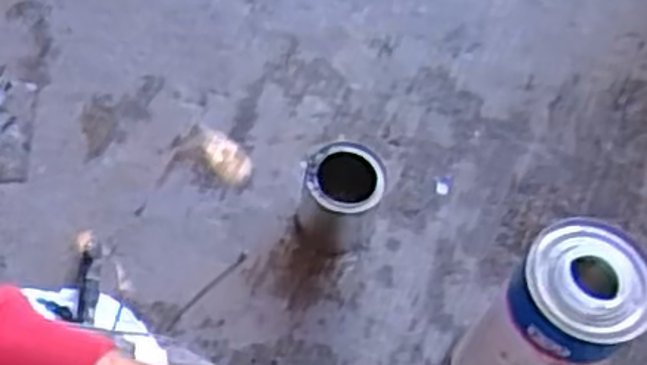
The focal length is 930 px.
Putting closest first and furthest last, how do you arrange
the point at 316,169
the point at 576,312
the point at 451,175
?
the point at 576,312
the point at 316,169
the point at 451,175

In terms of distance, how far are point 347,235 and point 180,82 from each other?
0.225 meters

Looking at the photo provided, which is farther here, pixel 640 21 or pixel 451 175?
pixel 640 21

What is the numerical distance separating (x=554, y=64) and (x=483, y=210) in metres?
0.185

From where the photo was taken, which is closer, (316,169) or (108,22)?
(316,169)

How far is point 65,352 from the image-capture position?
279 mm

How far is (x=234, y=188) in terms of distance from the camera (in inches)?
32.63

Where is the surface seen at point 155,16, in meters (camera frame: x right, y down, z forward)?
(-0.164, -0.161, 0.902)

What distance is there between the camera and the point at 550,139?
34.89 inches

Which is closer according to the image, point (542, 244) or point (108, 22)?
point (542, 244)

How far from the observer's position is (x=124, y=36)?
887 mm

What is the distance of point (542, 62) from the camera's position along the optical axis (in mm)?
930

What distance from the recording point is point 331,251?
80.2 cm

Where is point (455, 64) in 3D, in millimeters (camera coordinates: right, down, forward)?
(126, -113, 924)

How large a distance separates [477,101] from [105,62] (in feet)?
1.164

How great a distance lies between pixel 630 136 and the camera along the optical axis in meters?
0.897

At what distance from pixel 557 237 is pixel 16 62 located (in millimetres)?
529

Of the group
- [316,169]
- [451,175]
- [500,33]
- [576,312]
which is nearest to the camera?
[576,312]

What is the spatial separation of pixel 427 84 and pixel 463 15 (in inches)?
3.71

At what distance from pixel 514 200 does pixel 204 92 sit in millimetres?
300

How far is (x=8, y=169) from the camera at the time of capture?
0.805 meters

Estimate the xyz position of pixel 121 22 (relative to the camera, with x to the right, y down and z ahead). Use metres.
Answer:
(-0.196, -0.155, 0.894)

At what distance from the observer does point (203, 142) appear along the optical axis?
84.8 centimetres
